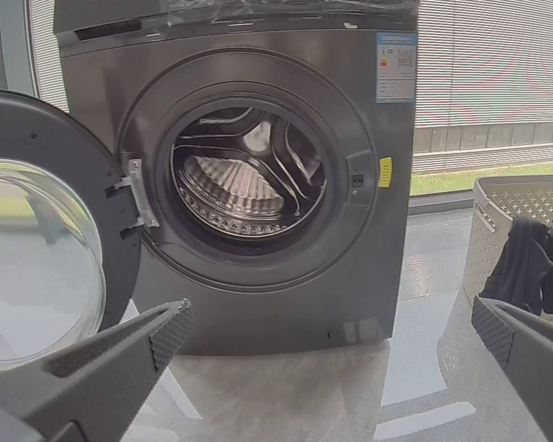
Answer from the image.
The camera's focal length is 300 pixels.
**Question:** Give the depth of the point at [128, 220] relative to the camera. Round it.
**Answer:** 49 cm

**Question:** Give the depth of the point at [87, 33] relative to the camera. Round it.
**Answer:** 37 cm

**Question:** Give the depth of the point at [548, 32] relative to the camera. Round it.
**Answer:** 80 cm

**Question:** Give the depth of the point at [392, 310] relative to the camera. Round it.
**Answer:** 66 cm

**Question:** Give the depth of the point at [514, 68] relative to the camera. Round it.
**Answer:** 91 cm

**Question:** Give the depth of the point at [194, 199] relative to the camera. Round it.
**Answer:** 59 cm

